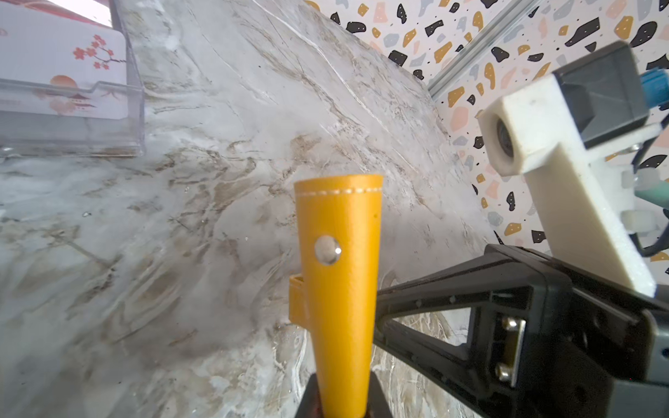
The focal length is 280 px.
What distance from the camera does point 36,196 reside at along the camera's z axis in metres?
0.17

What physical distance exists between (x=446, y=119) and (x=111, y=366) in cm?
85.8

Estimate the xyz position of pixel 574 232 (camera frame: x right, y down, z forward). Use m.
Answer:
(0.104, 0.010, 0.117)

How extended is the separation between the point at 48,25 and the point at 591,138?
10.84 inches

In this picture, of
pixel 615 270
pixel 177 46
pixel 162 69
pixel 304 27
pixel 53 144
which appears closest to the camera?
pixel 615 270

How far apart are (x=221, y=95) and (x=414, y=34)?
1.819ft

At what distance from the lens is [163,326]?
0.17 meters

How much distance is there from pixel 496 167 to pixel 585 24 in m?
0.72

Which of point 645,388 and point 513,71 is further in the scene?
point 513,71

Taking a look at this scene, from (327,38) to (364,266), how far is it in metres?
0.54

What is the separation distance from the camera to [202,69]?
301mm

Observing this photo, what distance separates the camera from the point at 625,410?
0.08 meters

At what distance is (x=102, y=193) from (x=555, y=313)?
26.0cm

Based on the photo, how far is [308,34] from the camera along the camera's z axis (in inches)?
19.14

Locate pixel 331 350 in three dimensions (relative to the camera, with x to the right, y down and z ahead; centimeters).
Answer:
(-0.1, 3.4, 6.8)

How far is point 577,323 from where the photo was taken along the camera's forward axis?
100mm

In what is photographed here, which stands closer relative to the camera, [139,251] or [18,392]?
[18,392]

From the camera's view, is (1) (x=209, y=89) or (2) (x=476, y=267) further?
(1) (x=209, y=89)

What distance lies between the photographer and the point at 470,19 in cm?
68.8

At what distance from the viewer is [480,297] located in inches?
4.35

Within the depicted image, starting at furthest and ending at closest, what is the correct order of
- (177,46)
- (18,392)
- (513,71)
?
(513,71)
(177,46)
(18,392)

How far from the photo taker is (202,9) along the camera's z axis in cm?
34.5

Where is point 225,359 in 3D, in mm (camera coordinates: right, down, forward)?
(-74, 96, 184)
